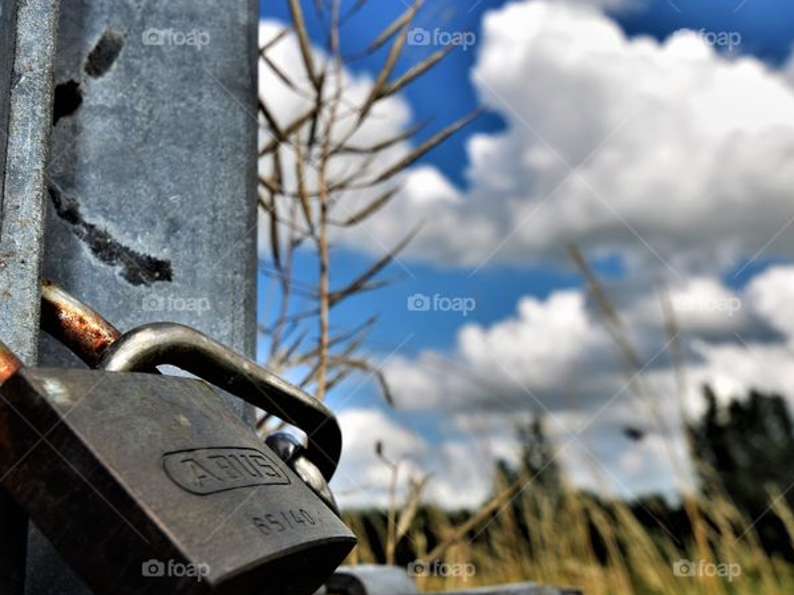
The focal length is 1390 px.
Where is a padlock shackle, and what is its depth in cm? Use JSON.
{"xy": [230, 381], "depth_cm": 17.8}
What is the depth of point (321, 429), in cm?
18.5
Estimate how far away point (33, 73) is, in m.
0.175
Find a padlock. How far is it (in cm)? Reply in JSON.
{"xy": [144, 473], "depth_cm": 14.9}
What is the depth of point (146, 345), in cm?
16.9
